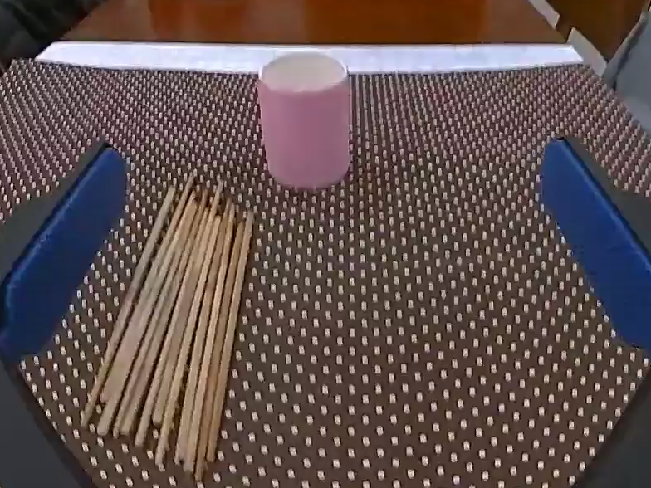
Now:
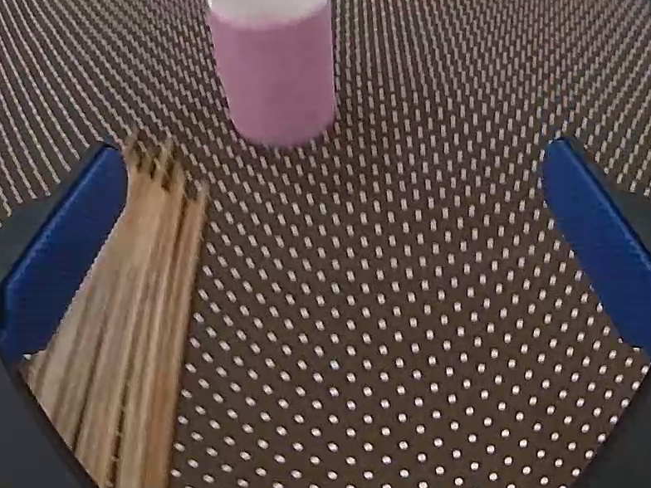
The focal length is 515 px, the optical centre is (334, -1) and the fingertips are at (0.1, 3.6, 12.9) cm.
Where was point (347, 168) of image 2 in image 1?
[360, 204]
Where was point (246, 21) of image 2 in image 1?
[285, 88]
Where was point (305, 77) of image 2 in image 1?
[332, 135]
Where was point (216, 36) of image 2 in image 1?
[256, 105]
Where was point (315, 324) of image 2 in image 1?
[338, 323]
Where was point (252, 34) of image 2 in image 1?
[290, 97]
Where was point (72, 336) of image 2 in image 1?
[143, 322]
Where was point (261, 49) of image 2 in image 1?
[298, 109]
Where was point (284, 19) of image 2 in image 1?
[315, 88]
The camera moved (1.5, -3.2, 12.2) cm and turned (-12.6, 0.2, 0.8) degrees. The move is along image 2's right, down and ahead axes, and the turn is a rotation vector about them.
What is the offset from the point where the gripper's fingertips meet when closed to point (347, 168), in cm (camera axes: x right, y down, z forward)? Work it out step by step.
Match in image 1: (360, 204)
Lens distortion: too large to triangulate
Depth by eye ~ 33.8 cm
Right of the camera ~ 0.9 cm
Down from the camera ~ 11.6 cm
From the fingertips = (right, down, depth) - fingertips = (0.9, 11.6, 33.8) - (0.1, 3.6, 12.9) = (0.8, 8.0, 20.9) cm
Between the fingers? no
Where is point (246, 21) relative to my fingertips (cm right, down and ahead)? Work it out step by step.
Match in image 1: (285, 88)
Lens distortion: small
Corrected for the turn = (285, 88) rotated by (12.6, -0.2, -0.8) degrees = (284, -25)
Disparity in y = -25 - 21 = -46 px
Pixels from centre = -25 - (-1) = -24 px
Depth = (focal length * move down - pixels from centre * move ahead) / disparity = (515 * (-3.2) - (-24) * 12.2) / (-46) = (-1648 - (-292.8)) / (-46) = -1355.2 / (-46) = 29.5 cm
Right of the camera = (x - centre x) * depth / focal length = (246 - 334) * 29.5 / 515 = -5.0 cm
Down from the camera = (y - centre y) * depth / focal length = (21 - (-1)) * 29.5 / 515 = 1.3 cm
From the fingertips = (right, down, depth) - fingertips = (-5.0, 1.3, 29.5) - (0.1, 3.6, 12.9) = (-5.1, -2.3, 16.6) cm
Between the fingers? no
